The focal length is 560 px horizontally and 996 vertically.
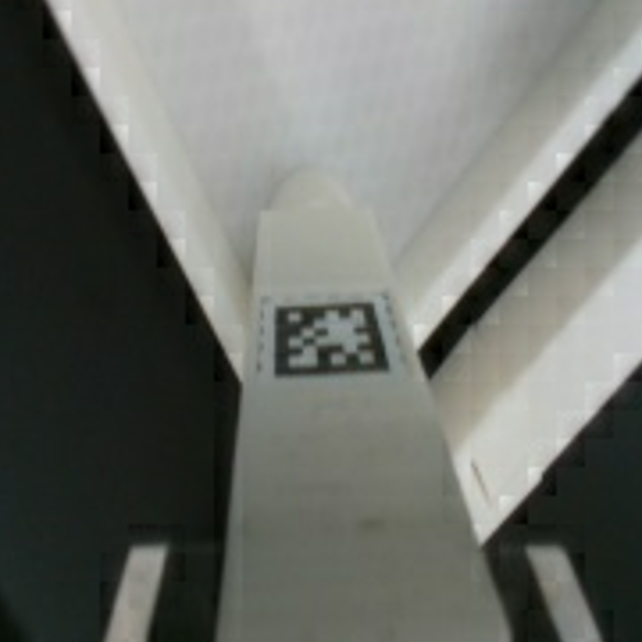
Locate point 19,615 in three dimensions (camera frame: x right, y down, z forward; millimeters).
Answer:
(-110, 60, 205)

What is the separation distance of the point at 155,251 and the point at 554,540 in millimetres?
158

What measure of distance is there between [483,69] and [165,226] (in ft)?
0.33

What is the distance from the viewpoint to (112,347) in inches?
7.39

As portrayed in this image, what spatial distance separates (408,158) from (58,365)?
0.401 feet

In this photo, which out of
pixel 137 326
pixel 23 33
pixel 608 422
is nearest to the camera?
pixel 23 33

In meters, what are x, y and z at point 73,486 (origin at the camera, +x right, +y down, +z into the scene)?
(-0.087, 0.033, 0.197)

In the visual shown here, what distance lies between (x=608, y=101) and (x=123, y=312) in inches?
5.89

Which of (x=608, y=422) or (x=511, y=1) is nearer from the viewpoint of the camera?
(x=511, y=1)

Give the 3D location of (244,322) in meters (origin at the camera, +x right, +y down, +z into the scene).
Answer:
(-0.022, 0.000, 0.164)

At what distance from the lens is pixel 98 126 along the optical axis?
173 millimetres

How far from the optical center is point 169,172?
15.2 cm

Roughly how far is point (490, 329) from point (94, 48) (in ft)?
0.43

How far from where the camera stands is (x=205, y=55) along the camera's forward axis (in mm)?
170

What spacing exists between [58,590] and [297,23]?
0.14 metres

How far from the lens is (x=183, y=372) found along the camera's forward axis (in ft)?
0.63

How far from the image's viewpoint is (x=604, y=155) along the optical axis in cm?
18.7

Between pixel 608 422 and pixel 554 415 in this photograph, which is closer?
pixel 554 415

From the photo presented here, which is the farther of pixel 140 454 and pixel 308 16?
pixel 140 454

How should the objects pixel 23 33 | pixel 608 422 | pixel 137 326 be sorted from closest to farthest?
pixel 23 33
pixel 137 326
pixel 608 422

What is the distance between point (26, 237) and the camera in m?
0.18

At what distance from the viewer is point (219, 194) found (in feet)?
0.58

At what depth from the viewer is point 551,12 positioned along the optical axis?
176 millimetres
